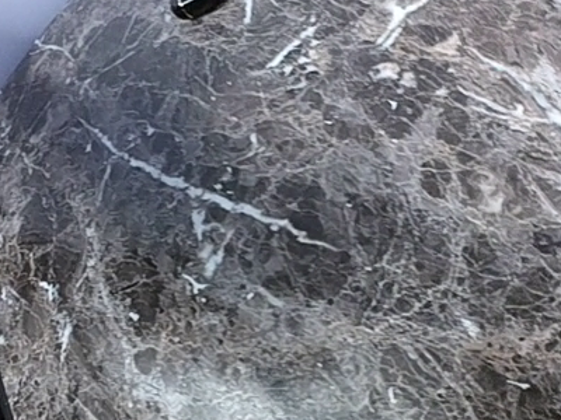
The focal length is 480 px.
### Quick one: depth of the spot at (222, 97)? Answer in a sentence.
The spot at (222, 97) appears at a camera distance of 29.9 cm.

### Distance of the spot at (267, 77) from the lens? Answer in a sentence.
The spot at (267, 77) is at a depth of 28.5 cm.

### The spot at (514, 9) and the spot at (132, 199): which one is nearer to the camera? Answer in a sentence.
In the comparison between the spot at (514, 9) and the spot at (132, 199), the closer to the camera is the spot at (514, 9).

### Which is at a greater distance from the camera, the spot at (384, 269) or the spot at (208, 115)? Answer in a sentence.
Between the spot at (208, 115) and the spot at (384, 269), the one that lies farther from the camera is the spot at (208, 115).

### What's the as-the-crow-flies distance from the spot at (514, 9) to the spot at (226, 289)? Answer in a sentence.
The real-world distance between the spot at (514, 9) and the spot at (226, 289) is approximately 20.8 cm.

